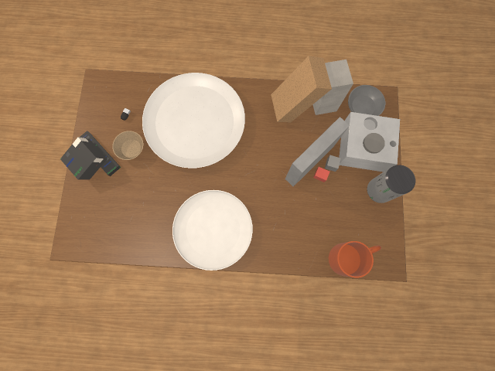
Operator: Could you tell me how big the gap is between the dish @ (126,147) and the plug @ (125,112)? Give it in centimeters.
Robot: Approximately 4.5 centimeters.
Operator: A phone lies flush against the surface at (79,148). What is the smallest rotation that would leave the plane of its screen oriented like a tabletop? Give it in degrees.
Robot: Approximately 19 degrees.
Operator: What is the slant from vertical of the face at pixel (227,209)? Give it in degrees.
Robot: Approximately 88 degrees.
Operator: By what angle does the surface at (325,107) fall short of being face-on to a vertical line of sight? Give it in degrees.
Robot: Approximately 90 degrees.
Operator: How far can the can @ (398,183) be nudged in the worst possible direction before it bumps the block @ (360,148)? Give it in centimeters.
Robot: Approximately 1.7 centimeters.
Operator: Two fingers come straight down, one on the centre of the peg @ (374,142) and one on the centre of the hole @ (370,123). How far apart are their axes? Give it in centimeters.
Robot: Approximately 5.2 centimeters.
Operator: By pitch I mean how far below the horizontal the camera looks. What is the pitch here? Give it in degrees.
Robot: Approximately 77 degrees.
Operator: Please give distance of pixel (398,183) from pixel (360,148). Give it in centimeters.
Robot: Approximately 12.4 centimeters.
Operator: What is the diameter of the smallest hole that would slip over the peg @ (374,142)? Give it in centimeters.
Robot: Approximately 4.9 centimeters.
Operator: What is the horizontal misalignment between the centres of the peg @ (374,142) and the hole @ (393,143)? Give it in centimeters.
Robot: Approximately 4.8 centimeters.
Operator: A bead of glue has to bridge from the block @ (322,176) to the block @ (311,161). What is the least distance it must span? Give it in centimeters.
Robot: Approximately 1.0 centimeters.
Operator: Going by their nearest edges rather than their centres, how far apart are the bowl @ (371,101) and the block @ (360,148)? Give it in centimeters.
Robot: Approximately 1.0 centimeters.
